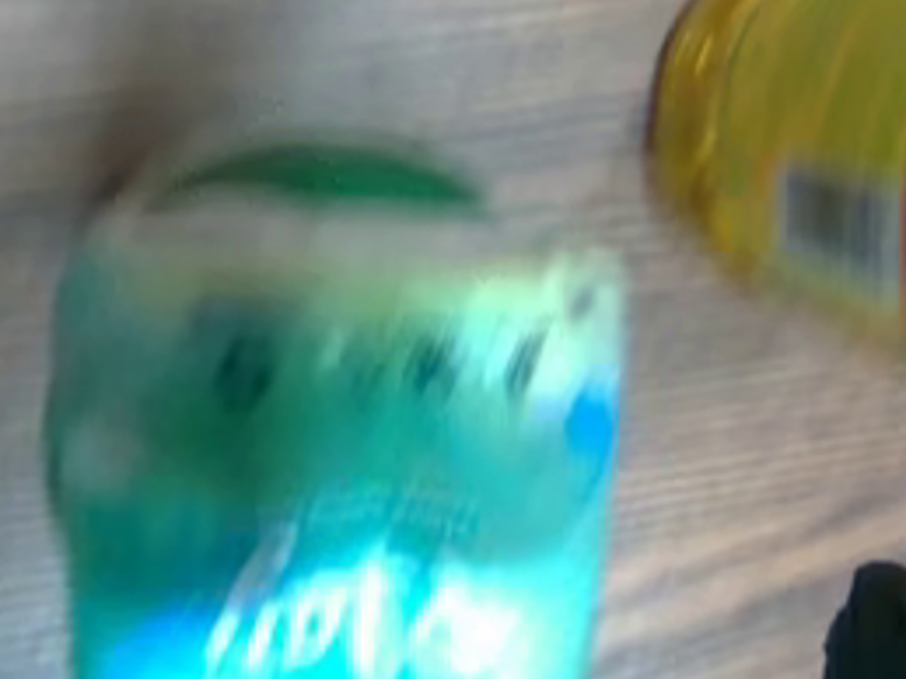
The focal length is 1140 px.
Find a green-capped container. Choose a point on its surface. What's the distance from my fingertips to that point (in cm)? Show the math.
Where the fingertips would meet: pixel (331, 615), depth ≈ 9.5 cm
Green-capped container: pixel (337, 498), depth ≈ 9.5 cm
Ahead = object depth - fingertip depth = 9.5 - 9.5 = 0.0 cm
Right of the fingertips ≈ 0.0 cm
Down from the fingertips ≈ -1.0 cm
Distance = sqrt(ahead^2 + right^2 + down^2) = sqrt(0.0^2 + 0.0^2 + (-1.0)^2) = 1.0 cm
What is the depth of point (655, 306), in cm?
22.1
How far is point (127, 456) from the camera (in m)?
0.10
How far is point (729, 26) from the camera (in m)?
0.20
